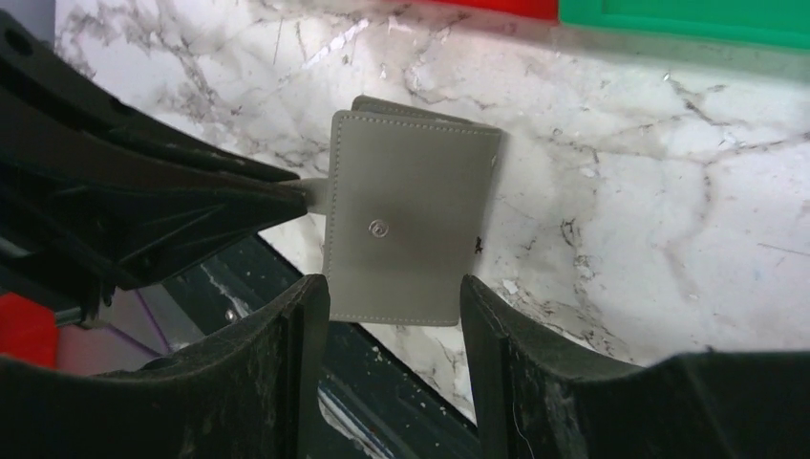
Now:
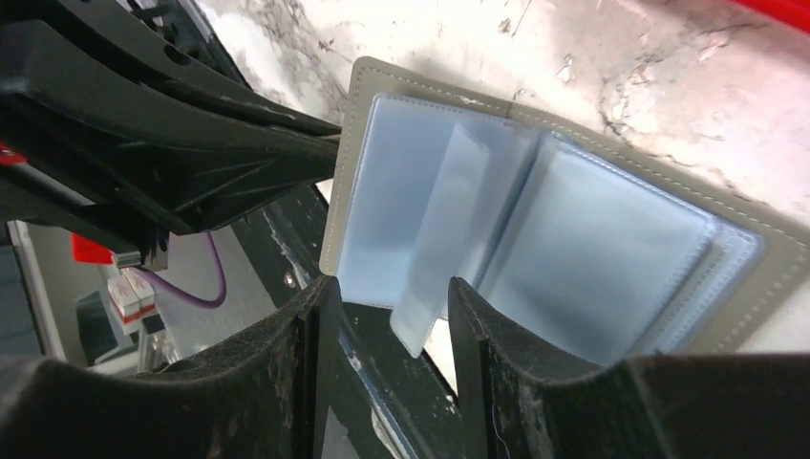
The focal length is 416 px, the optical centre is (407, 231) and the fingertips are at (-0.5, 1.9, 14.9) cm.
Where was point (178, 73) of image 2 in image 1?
[121, 122]
